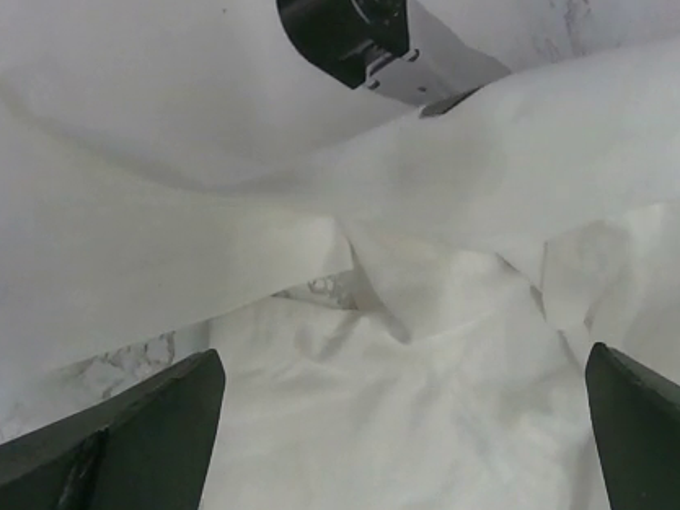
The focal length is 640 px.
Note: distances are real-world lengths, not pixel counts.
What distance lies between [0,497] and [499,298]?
0.248 metres

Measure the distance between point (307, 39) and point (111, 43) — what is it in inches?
2.67

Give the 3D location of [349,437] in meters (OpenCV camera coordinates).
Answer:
(0.004, 0.074, 0.256)

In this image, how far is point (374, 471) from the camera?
0.850 feet

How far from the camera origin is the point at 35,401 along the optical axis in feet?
0.689

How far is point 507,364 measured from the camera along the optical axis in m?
0.293

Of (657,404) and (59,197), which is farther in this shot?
(59,197)

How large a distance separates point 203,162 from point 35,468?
169mm

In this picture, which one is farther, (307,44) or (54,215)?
(307,44)

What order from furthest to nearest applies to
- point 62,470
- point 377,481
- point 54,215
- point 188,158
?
point 377,481, point 188,158, point 54,215, point 62,470

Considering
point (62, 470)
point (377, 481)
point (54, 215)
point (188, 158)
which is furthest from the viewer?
point (377, 481)

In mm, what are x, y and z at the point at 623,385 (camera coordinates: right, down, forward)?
(55, 25, 117)

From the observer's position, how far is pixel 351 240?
26.1 centimetres

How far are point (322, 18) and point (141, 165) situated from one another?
8.6cm

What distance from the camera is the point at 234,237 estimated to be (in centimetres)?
24.3

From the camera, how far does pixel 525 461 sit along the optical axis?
0.294 m

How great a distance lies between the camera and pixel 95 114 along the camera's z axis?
0.742ft

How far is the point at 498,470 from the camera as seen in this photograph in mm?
287

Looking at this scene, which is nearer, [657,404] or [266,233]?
[657,404]

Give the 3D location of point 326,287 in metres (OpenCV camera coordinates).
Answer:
(-0.005, 0.013, 0.258)

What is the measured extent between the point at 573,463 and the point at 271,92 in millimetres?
228

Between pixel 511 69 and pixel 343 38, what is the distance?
103 millimetres

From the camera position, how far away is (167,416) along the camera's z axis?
118 millimetres
